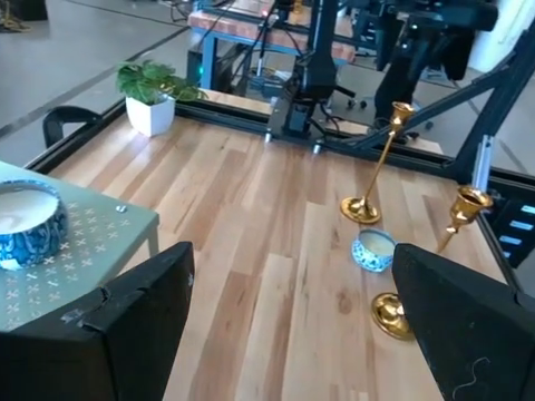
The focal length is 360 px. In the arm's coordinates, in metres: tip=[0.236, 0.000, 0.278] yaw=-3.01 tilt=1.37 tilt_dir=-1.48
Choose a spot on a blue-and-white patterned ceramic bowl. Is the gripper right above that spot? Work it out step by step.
Blue-and-white patterned ceramic bowl: at (12, 213)
Where the gripper would land: below the image
Offset right in the image ≈ -0.162 m
Offset up in the image ≈ 0.115 m
Image right, in the arm's axes = (cos(yaw), sin(yaw)) = (cos(-3.01), sin(-3.01)) = (-0.991, -0.131)
Image up, in the arm's axes = (-sin(yaw), cos(yaw)) = (0.131, -0.991)
Move = offset right × image right + offset up × image up = -0.162 × (-0.991, -0.131) + 0.115 × (0.131, -0.991) = (0.176, -0.093) m
New position = tip + move = (0.236, 0.000) + (0.176, -0.093) = (0.412, -0.093) m
Length of the move = √(0.176² + (-0.093)²) = 0.199 m
Lined up (within 0.02 m)? 0.199 ≥ 0.02, so no
